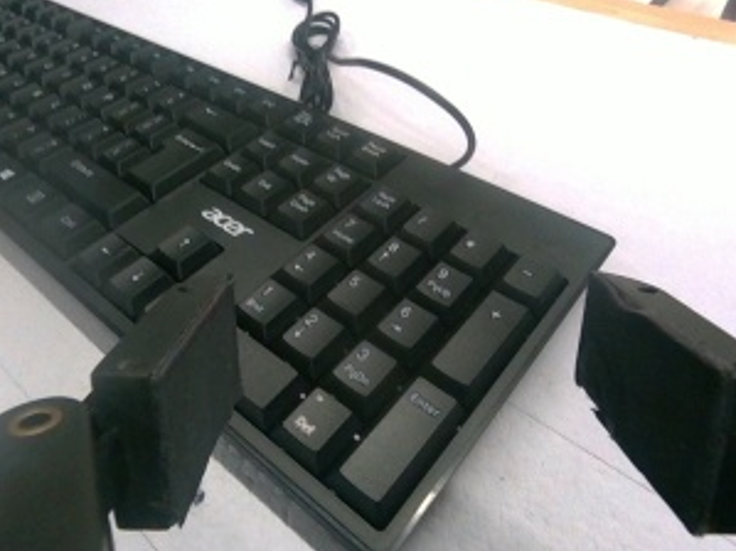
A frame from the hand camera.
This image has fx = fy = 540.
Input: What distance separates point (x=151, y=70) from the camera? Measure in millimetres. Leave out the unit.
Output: 272
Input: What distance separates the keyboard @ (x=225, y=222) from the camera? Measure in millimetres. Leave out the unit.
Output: 192
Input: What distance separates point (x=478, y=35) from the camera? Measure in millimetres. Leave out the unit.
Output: 337
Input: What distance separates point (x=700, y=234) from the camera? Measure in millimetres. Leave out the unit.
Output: 208
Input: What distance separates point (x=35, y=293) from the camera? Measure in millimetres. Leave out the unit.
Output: 192
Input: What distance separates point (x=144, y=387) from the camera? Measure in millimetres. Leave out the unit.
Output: 66
